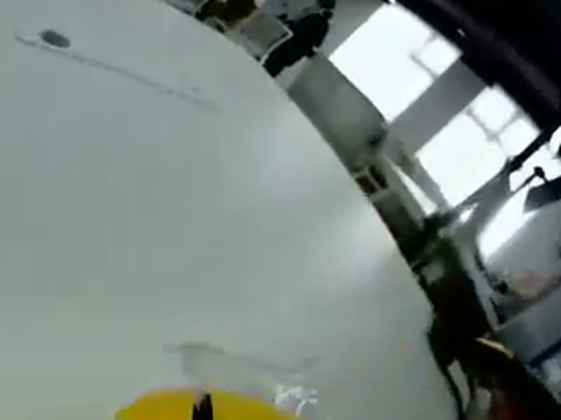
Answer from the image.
(1) Along the optical axis, what's the offset from point (x=360, y=239) to point (x=406, y=77), in inches? Answer in a sentence.
Solution: My estimate is 148.3 inches.
(2) i need the depth for point (x=285, y=241)
Use inches. Tell me briefly.
Solution: Depth: 13.9 inches.
(3) How far is point (x=35, y=35) from where the picture was taken, in inches? Tell me briefly.
Solution: Looks like 10.2 inches.
(4) Hey, which is nearer the camera, point (x=409, y=146) or point (x=291, y=43)? Tell me briefly.
Solution: Closer: point (x=291, y=43)
